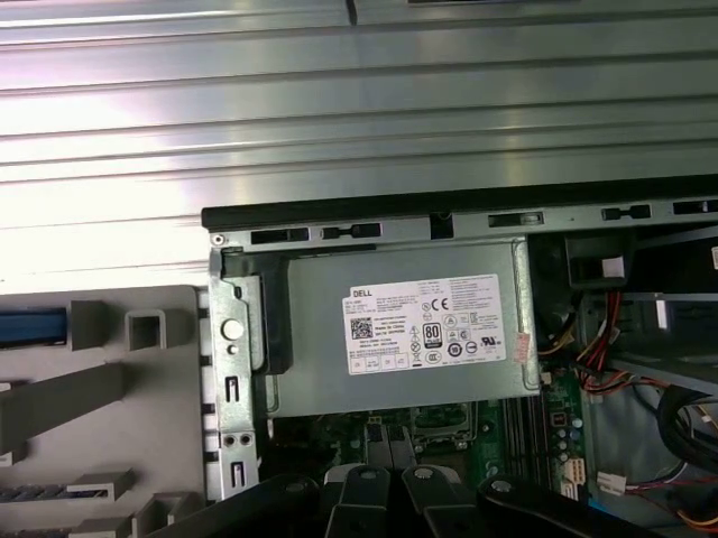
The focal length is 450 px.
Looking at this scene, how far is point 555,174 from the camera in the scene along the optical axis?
384 millimetres

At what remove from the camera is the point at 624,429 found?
1.218ft

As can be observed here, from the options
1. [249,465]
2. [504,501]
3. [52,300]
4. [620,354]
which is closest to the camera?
[504,501]

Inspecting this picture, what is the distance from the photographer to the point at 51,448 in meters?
0.36

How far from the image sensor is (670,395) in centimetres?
30.8

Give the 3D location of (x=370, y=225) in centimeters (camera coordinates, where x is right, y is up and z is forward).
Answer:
(0.5, 2.3, 20.8)

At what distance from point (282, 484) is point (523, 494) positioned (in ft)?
0.18

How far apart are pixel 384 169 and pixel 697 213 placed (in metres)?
0.23

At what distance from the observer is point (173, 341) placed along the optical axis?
0.34 metres

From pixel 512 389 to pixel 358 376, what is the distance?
0.07 meters

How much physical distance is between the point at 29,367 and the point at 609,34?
57.3cm

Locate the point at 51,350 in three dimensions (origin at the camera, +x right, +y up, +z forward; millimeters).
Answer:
(-252, -62, 359)

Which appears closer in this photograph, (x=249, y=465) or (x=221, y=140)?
(x=249, y=465)

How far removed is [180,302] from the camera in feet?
1.20

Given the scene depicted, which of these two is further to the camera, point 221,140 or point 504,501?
point 221,140

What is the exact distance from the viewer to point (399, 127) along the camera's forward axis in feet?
1.25

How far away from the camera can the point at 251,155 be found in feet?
1.24
